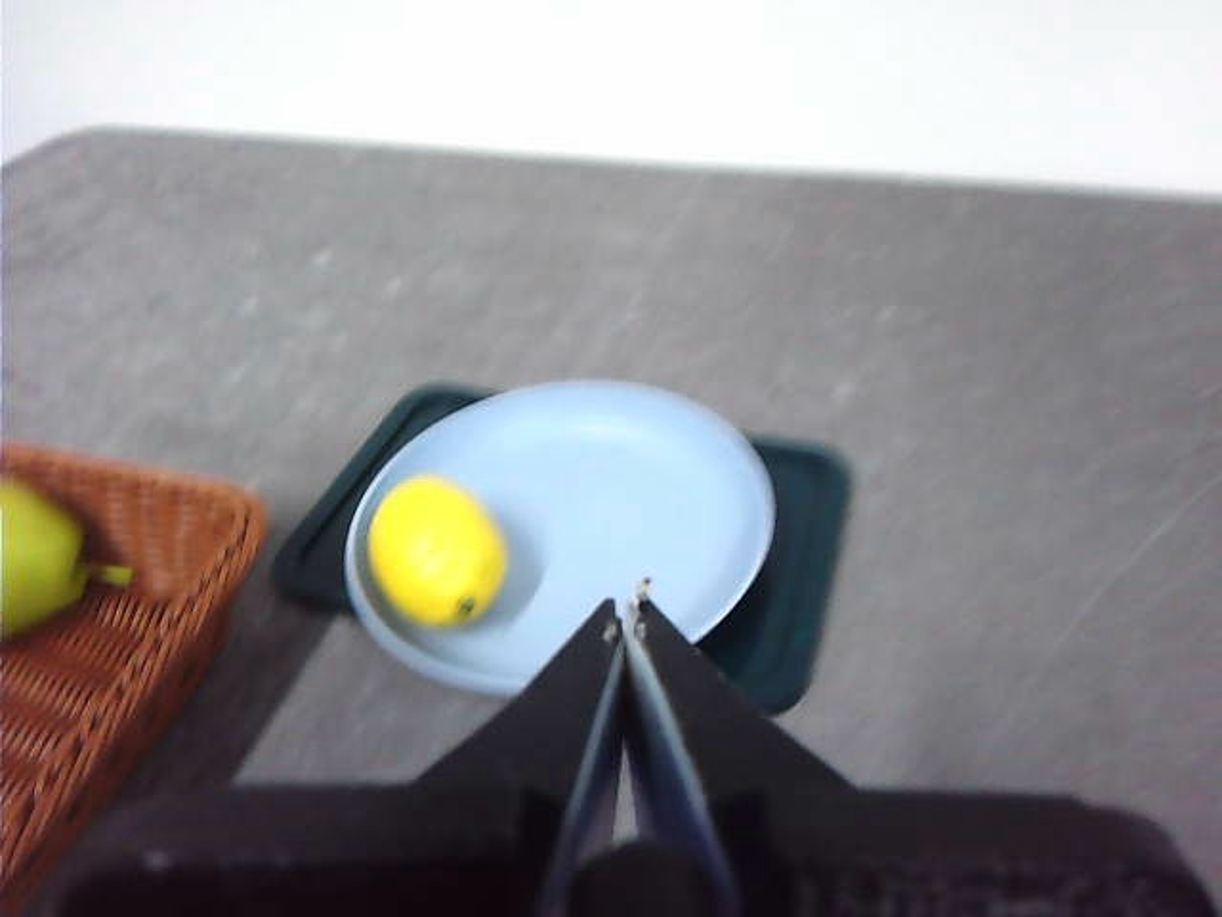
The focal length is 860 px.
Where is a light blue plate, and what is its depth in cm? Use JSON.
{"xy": [613, 486], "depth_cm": 44.8}
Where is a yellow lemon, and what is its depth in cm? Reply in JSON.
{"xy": [440, 558], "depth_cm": 36.0}
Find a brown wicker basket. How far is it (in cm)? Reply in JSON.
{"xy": [149, 660], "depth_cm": 32.6}
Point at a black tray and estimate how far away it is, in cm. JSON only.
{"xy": [766, 640], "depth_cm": 37.8}
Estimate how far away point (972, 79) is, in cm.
64.9
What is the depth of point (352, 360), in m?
0.57
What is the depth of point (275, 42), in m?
0.80
